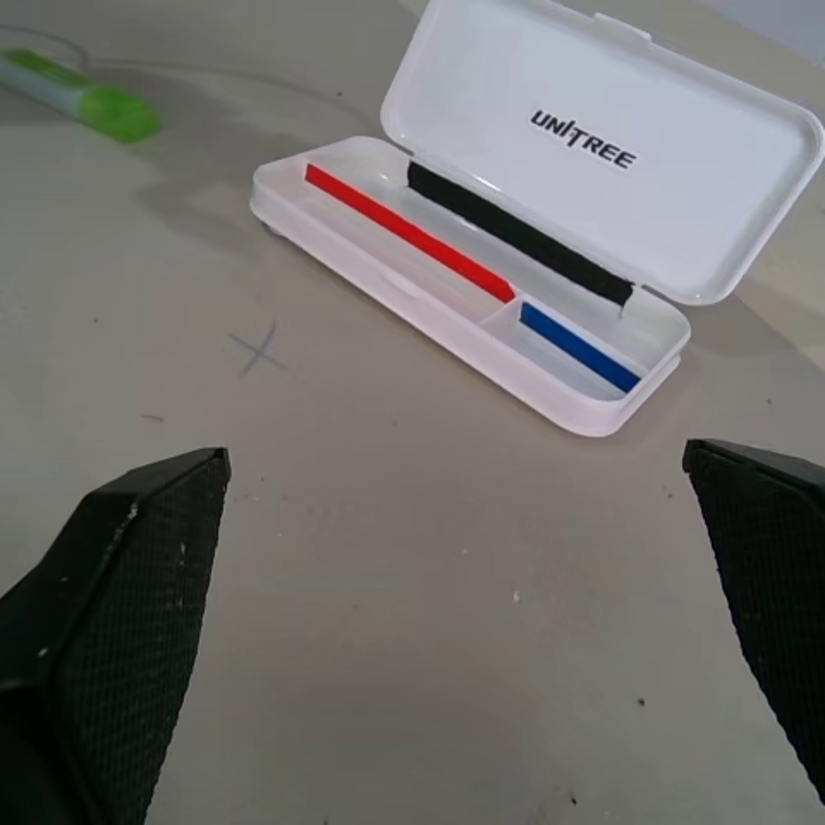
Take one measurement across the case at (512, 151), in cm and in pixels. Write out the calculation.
Real span ≈ 17.7 cm
Edges: (398, 73), (724, 296)
Span in pixels = √((724 - 398)² + (296 - 73)²) = 395 px
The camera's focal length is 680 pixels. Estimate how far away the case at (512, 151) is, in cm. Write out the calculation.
Distance = focal length · real span / span in pixels = 680 · 17.7 / 395 = 30.5 cm
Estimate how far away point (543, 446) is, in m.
0.226
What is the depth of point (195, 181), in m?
0.312
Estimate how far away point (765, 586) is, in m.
0.081
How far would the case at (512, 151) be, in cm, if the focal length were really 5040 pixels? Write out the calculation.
Distance = focal length · real span / span in pixels = 5040 · 17.7 / 395 = 225.8 cm
